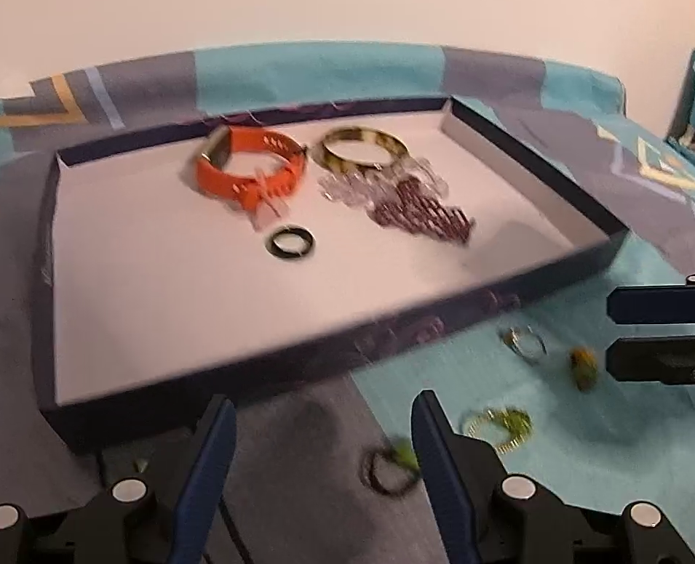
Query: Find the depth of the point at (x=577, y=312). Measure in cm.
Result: ~21.5 centimeters
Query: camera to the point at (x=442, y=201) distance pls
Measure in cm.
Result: ~27.1 centimeters
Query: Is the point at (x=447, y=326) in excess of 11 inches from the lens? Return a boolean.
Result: false
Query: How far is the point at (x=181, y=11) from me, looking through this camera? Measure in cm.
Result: ~30.5 centimeters
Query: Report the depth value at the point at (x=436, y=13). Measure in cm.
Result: ~40.3 centimeters
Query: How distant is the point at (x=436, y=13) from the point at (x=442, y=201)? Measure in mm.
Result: ~270 millimeters
